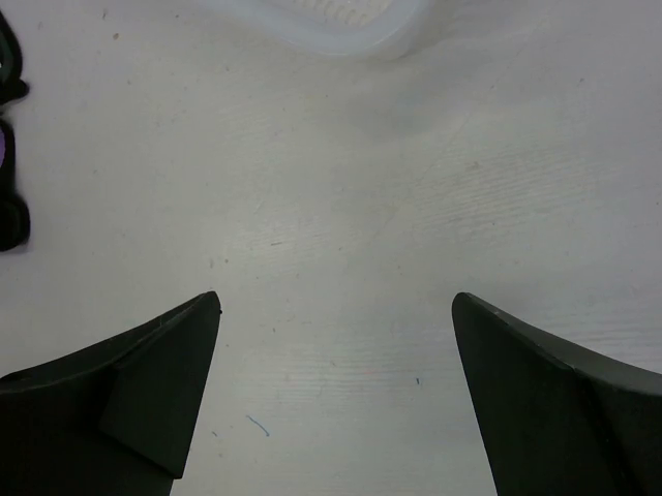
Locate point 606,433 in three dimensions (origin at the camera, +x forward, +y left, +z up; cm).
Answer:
(6.5, -4.3, -2.9)

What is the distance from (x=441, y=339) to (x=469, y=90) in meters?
0.161

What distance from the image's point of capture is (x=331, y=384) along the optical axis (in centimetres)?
29.5

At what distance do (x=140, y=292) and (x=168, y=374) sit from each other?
28.8cm

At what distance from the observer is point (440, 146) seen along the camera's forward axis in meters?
0.264

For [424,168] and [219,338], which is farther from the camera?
[219,338]

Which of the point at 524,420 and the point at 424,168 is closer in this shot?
the point at 524,420

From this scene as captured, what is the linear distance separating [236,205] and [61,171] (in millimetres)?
212

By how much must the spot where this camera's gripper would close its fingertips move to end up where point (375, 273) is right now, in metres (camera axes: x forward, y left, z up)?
(0.132, -0.027, 0.005)

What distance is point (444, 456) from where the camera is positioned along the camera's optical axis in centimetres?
26.6

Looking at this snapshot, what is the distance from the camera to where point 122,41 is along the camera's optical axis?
0.365 meters

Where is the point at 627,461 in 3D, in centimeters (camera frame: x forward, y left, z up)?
(6.2, -4.5, -3.2)

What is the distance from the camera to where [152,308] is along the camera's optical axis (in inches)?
14.03

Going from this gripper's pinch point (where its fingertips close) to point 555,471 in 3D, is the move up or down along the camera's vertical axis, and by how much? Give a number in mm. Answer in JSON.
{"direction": "down", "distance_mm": 26}

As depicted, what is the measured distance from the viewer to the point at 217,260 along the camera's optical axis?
1.082 feet

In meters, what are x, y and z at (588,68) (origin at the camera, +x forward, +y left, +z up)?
(0.232, -0.144, 0.107)

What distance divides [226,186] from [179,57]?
0.401 ft

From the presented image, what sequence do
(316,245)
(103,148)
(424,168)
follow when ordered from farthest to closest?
(103,148)
(316,245)
(424,168)

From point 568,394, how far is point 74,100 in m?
0.467

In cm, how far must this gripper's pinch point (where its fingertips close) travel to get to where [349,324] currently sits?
14.3

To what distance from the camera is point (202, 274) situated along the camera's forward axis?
0.336 metres

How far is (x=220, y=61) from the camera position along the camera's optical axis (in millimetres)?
326

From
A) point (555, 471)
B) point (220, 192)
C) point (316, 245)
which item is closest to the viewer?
point (555, 471)

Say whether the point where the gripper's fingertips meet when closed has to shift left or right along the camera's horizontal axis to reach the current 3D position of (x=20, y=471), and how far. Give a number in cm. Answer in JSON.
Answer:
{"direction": "left", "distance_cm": 4.7}

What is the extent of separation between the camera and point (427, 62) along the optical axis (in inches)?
10.46

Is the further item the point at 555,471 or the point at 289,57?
the point at 289,57

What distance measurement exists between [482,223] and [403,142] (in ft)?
0.246
